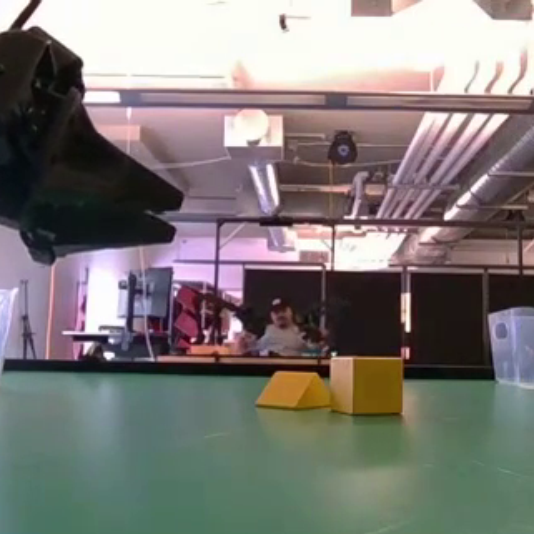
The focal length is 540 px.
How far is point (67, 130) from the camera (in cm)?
28.4
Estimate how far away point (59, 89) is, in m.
0.338
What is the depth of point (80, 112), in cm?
28.9
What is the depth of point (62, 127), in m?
0.274
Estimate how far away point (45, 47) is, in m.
0.246
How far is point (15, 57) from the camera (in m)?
0.240
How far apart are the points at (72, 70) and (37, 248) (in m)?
0.117
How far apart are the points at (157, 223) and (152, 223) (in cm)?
0.3
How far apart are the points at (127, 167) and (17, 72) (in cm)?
7.4
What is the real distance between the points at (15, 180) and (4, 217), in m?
0.037
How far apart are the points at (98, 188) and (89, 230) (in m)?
0.069
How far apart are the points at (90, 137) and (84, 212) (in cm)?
7.4
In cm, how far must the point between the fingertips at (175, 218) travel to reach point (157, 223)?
2.6
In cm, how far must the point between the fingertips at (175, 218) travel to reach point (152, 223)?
2.7
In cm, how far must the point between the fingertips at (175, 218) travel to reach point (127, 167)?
4.8
